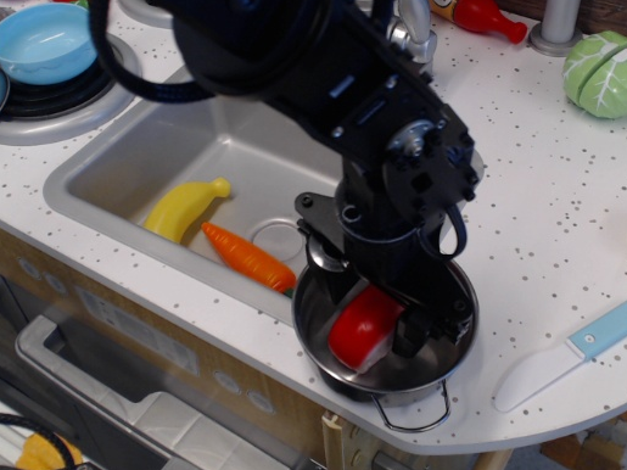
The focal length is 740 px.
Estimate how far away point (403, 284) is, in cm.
34.1
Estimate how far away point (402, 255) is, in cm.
33.1
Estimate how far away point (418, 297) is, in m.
0.34
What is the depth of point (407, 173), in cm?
26.1
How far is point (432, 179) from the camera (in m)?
0.27
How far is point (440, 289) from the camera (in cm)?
34.0
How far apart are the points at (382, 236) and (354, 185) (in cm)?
2.4
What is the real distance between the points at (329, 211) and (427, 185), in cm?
9.6
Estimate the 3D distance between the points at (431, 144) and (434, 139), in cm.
0.2
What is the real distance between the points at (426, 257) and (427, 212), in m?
0.06
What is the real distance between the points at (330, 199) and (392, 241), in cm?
7.2
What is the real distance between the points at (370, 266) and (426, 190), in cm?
7.3
